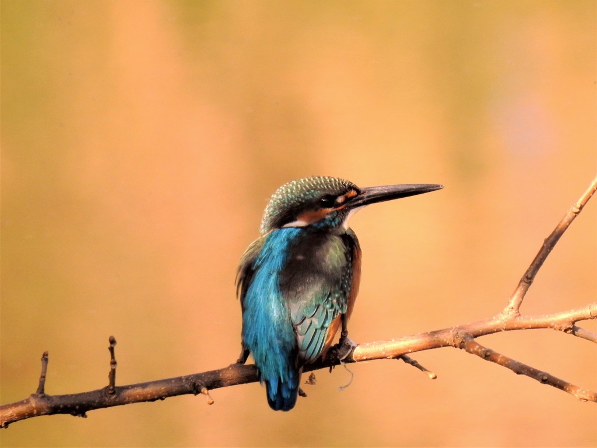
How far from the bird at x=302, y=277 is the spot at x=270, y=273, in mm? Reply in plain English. From the spot at x=270, y=273 to the bird at x=302, y=277 it is 14 millimetres.
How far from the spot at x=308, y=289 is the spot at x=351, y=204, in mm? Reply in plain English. From the spot at x=351, y=204 to the spot at x=308, y=289 it is 61 millimetres.
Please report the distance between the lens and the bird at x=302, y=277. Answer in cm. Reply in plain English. The z-distance from the camera to the bird at x=302, y=277 is 40.8 centimetres.
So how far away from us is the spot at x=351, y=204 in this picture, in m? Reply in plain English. From the viewpoint of this photo, the spot at x=351, y=204 is 0.451 metres away.
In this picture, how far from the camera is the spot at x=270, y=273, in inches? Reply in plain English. The spot at x=270, y=273 has a depth from the camera of 16.1 inches.
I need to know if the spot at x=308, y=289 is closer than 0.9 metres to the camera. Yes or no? Yes.
